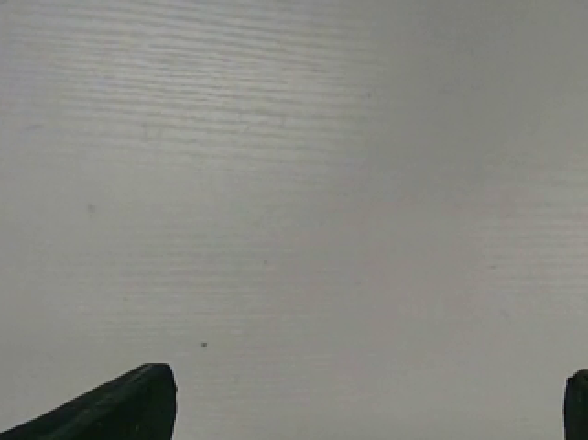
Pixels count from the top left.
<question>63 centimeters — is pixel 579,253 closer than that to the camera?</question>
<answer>yes</answer>
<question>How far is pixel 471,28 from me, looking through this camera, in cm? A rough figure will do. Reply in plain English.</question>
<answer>Maybe 32 centimeters.</answer>
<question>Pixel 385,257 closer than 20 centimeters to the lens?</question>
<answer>no</answer>
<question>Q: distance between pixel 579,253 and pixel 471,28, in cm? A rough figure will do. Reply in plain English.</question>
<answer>My estimate is 11 centimeters.</answer>
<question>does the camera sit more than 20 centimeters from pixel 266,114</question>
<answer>yes</answer>
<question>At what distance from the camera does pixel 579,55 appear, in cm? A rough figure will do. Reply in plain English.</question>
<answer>It's roughly 32 centimeters from the lens.</answer>
